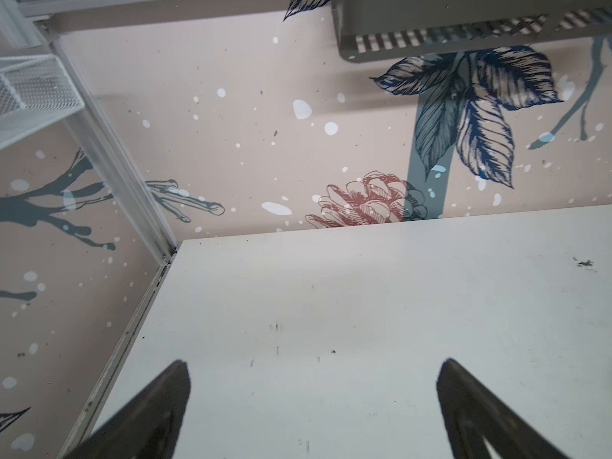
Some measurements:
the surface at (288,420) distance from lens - 328 mm
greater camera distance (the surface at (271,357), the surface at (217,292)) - The surface at (217,292)
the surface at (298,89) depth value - 425 mm
